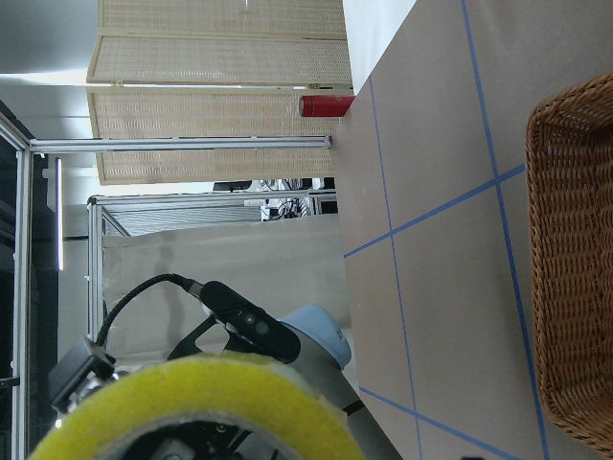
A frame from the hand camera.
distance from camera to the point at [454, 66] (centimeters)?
about 73 centimeters
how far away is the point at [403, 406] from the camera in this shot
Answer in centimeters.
about 102 centimeters
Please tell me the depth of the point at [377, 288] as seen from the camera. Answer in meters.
about 1.14 meters
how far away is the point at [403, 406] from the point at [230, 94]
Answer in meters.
about 1.39 meters
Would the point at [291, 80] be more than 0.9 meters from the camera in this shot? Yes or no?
yes
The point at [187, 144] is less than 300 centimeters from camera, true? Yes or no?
yes
